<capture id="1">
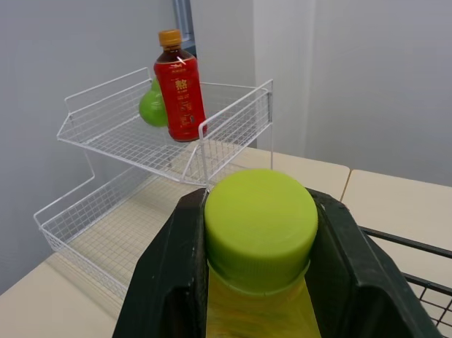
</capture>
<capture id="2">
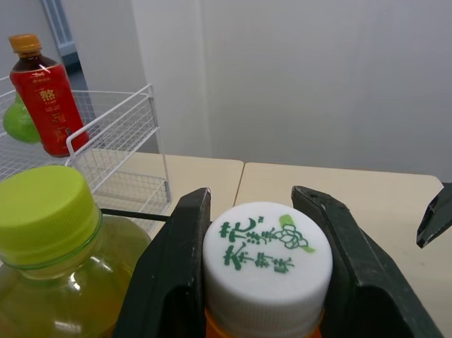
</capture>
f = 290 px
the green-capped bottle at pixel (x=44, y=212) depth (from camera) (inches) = 3.2
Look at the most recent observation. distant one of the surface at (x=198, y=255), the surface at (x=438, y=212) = surface at (x=438, y=212)
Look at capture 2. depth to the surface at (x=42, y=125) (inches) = 14.4
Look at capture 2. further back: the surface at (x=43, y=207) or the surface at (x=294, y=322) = surface at (x=43, y=207)
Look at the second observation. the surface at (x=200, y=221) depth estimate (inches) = 2.9
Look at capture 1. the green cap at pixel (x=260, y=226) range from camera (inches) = 2.8
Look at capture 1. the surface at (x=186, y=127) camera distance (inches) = 16.3
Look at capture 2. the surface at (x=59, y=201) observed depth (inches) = 3.4
